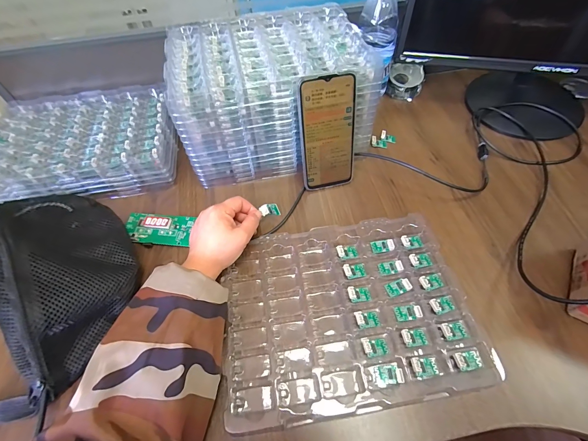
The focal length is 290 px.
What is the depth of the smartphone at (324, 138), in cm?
41.0
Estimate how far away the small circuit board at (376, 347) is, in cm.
31.9
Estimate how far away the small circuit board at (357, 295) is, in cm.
35.3
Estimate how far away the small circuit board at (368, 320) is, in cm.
33.6
